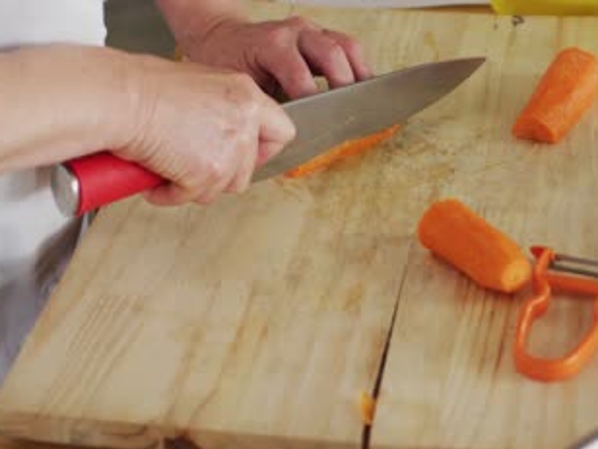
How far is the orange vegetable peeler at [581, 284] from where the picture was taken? about 144cm
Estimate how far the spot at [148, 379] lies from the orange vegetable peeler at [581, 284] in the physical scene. about 30cm
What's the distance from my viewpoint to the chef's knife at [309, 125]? about 154cm
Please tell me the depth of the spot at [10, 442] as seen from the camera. about 140cm
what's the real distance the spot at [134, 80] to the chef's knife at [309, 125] about 17cm
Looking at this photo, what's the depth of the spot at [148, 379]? about 140cm
